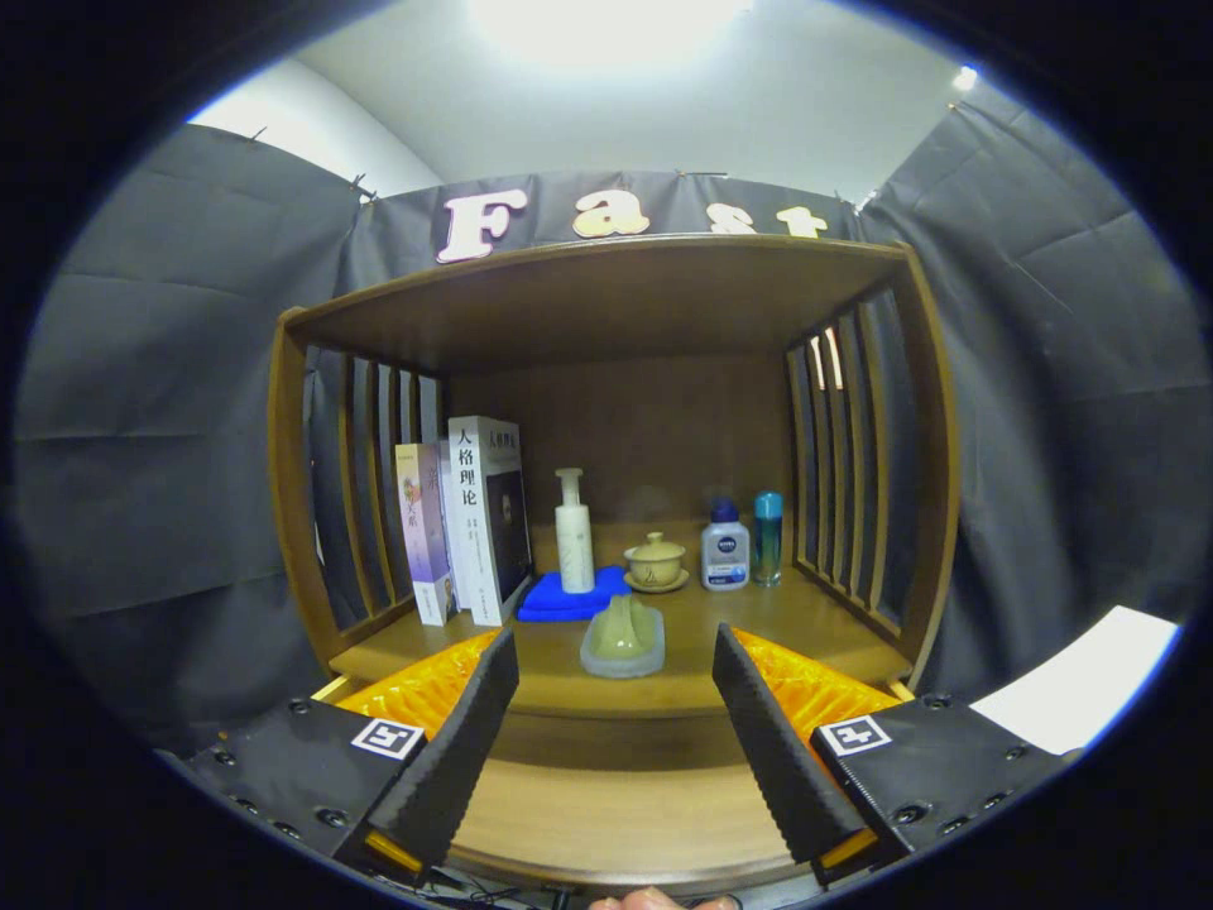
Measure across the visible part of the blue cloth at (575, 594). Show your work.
Real size ≈ 12.6 cm
Opposite edges: (523, 600), (630, 589)
Size in pixels = √((630 - 523)² + (600 - 589)²) = 108 px
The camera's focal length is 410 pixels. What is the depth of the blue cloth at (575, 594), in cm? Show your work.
Depth = focal length × real size / size in pixels = 410 × 12.6 / 108 = 47.8 cm
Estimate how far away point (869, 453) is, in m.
0.383
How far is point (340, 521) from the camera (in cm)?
79.9
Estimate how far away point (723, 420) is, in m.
0.589
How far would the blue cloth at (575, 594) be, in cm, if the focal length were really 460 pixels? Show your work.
Depth = focal length × real size / size in pixels = 460 × 12.6 / 108 = 53.7 cm
